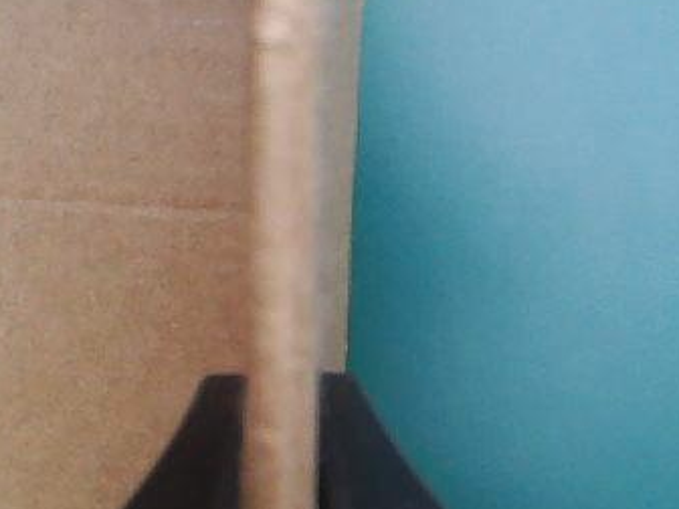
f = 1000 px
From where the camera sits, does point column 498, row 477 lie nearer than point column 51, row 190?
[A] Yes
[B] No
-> B
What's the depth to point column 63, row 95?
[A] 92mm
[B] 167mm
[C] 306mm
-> B
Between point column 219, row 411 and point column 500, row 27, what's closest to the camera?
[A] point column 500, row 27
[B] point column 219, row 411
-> B
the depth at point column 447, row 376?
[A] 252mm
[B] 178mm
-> A
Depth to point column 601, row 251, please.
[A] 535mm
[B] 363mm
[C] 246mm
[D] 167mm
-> C
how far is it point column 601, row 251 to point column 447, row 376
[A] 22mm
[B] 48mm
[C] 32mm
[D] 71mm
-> B
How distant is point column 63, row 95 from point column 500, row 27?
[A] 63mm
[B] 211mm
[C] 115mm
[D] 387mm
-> C
